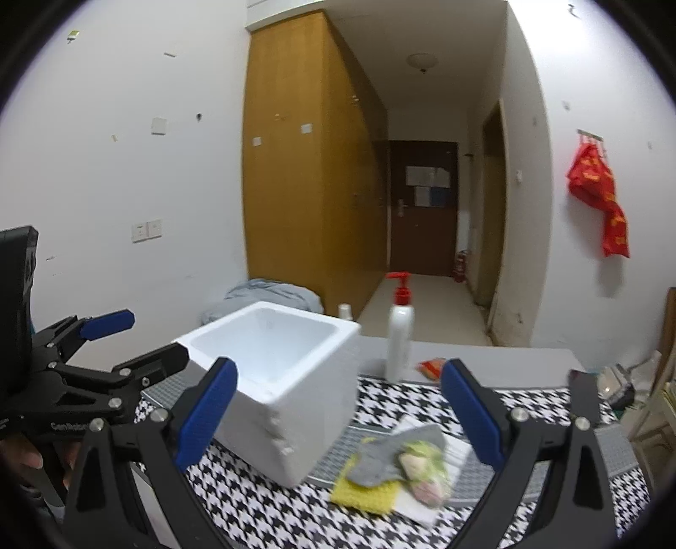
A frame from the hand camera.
How far away from the viewer does the yellow sponge near column 363, row 492 sit (m)? No need to be exact. Use a full sentence.
=> The distance between the lens and the yellow sponge near column 363, row 492 is 0.2 meters.
nearer the camera? pixel column 406, row 205 or the plush toy near column 424, row 467
Use a full sentence.
=> Comparing pixel column 406, row 205 with the plush toy near column 424, row 467, the nearer to the camera is the plush toy near column 424, row 467.
What's the depth of pixel column 476, row 233 in this frame (m)? No need to be exact. Use a full sentence.
=> Pixel column 476, row 233 has a depth from the camera of 2.8 meters.
Tell me the distance between pixel column 296, row 306 and the yellow sponge near column 363, row 492. Give it in m. No need to be exact. Use a full sentence.
=> The estimated distance from the yellow sponge near column 363, row 492 to pixel column 296, row 306 is 1.2 meters.
Depth of pixel column 406, row 156 from the viewer (m)? No need to be exact. Use a full sentence.
=> The estimated depth of pixel column 406, row 156 from the camera is 3.4 meters.
Which is closest to the camera between pixel column 318, row 286 and pixel column 286, row 444? Use a full sentence.
=> Of pixel column 318, row 286 and pixel column 286, row 444, nearest the camera position is pixel column 286, row 444.
Which of pixel column 296, row 306 and pixel column 458, row 297 is at the greater distance from the camera? Use a full sentence.
=> Given pixel column 296, row 306 and pixel column 458, row 297, the farther one from the lens is pixel column 458, row 297.
How far off is pixel column 318, row 286 from the plush toy near column 424, row 467 (m)? No need to be exact. Use a full sentence.
=> Going straight from the plush toy near column 424, row 467 to pixel column 318, row 286 covers 1.4 meters.
